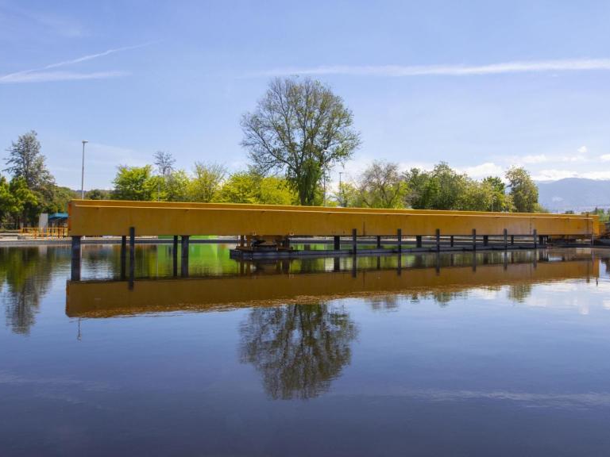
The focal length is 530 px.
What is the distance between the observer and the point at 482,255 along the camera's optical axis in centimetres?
2930

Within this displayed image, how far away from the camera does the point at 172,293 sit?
42.1 ft

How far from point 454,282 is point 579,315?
557 cm

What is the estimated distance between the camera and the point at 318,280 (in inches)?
621

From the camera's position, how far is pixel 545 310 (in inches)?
412

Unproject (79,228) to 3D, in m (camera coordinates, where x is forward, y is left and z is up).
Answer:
(19.76, 8.40, -0.01)

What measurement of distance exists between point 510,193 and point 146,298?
2673 inches

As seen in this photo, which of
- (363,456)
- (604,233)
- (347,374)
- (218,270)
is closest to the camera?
(363,456)

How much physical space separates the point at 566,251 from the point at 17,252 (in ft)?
107

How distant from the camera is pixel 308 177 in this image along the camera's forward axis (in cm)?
4100

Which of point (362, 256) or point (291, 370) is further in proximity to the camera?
point (362, 256)

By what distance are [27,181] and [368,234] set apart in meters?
64.5

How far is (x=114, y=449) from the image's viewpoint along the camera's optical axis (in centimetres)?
408

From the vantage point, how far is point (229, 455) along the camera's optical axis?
3975 millimetres

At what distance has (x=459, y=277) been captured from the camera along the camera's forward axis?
1685 centimetres

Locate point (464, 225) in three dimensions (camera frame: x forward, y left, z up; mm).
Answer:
(31821, -9651, 169)

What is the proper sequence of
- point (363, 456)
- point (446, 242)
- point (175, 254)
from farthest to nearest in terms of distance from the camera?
point (446, 242), point (175, 254), point (363, 456)

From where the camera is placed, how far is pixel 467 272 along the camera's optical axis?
18.6m

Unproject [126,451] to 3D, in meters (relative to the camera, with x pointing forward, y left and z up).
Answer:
(4.05, 1.36, -1.71)

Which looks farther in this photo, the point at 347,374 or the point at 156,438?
the point at 347,374

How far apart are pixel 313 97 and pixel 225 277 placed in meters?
27.1

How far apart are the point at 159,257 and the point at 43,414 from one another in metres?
21.4

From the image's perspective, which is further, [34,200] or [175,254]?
[34,200]
